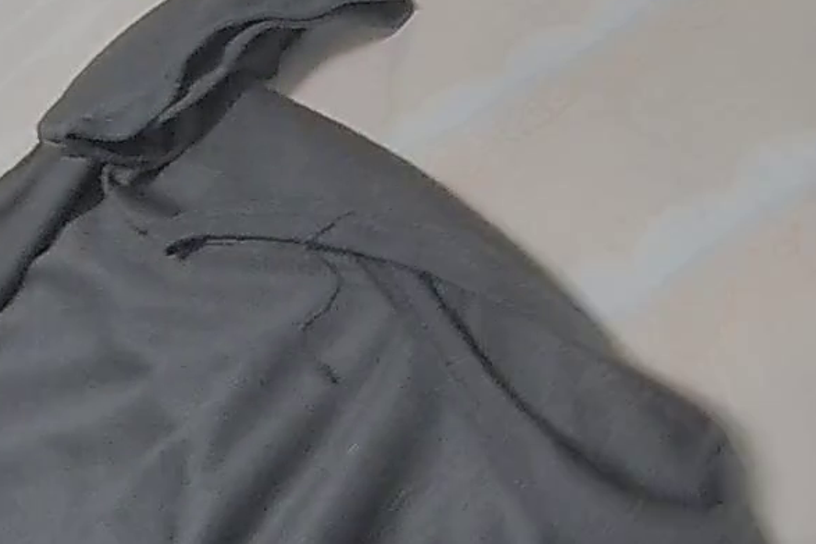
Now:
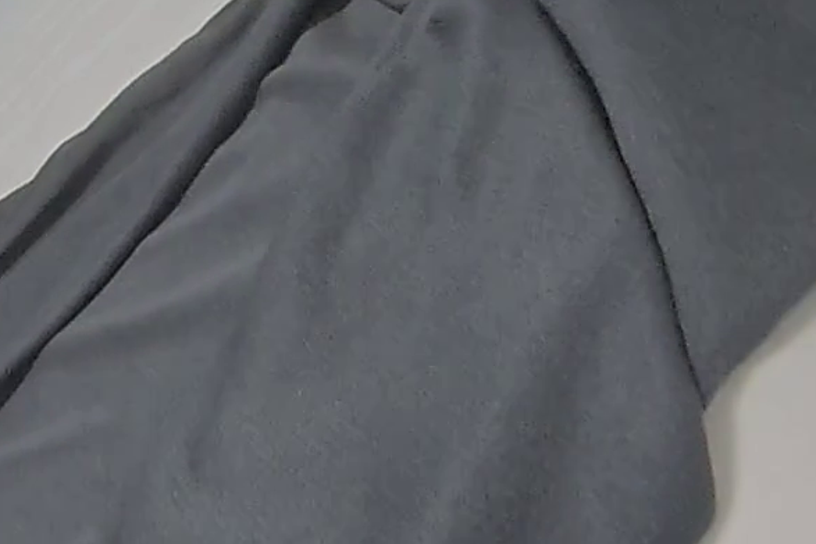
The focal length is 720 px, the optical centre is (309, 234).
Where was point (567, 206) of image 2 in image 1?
[242, 436]
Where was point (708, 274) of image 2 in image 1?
[328, 502]
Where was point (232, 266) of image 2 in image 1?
[5, 438]
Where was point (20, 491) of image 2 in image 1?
out of view
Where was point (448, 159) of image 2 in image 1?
[165, 379]
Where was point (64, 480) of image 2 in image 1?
out of view
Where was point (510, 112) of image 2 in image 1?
[211, 348]
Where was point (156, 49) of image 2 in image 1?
out of view
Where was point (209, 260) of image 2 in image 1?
out of view
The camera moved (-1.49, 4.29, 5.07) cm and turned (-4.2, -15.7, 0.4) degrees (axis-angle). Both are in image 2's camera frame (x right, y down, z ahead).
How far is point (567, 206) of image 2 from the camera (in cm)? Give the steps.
Match in image 1: (242, 436)
Lens distortion: too large to triangulate
Depth by eye ≈ 12.8 cm
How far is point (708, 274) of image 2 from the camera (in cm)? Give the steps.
Match in image 1: (328, 502)
Lens distortion: too large to triangulate
Depth by eye ≈ 10.5 cm
